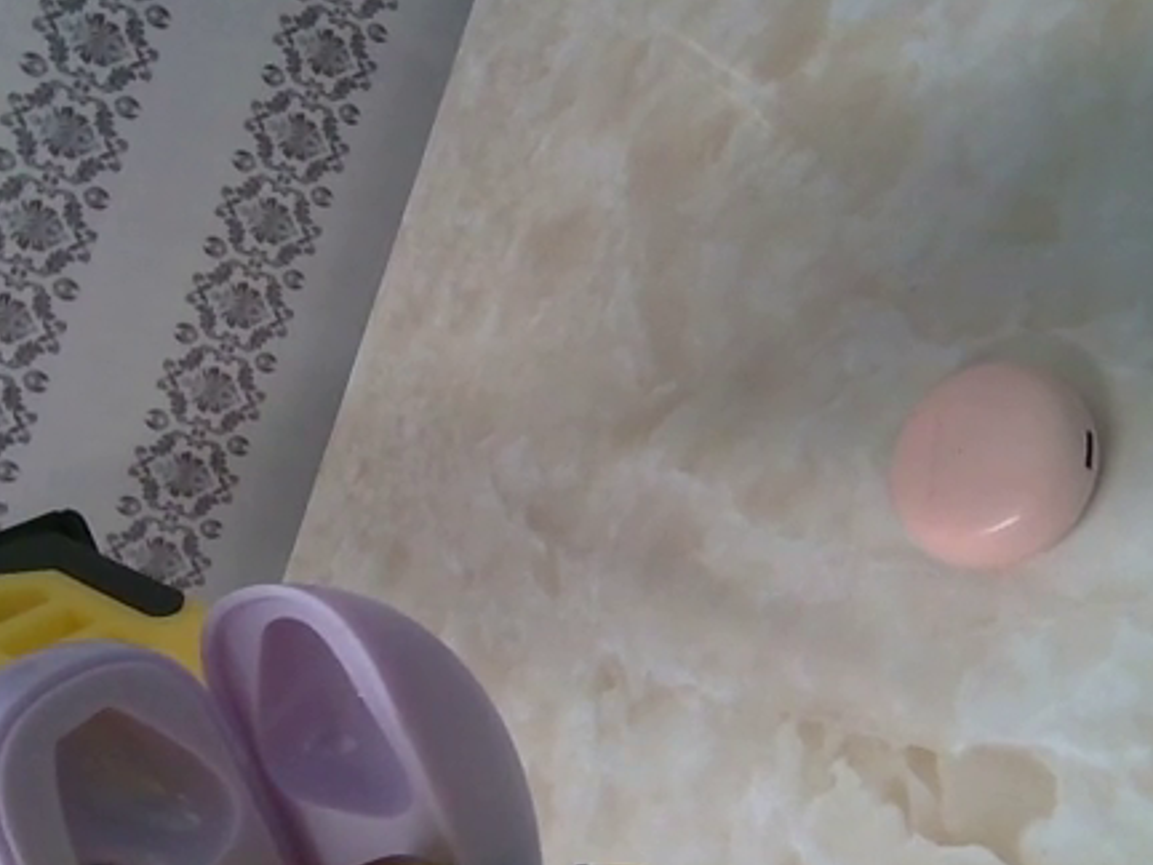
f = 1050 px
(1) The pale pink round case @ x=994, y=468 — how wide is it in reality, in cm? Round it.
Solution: 5 centimeters
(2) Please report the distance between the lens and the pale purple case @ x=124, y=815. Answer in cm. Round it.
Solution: 9 centimeters
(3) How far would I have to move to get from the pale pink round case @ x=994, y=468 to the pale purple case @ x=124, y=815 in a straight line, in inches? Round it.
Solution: 8 inches
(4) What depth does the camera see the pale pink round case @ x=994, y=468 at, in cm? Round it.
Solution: 24 centimeters
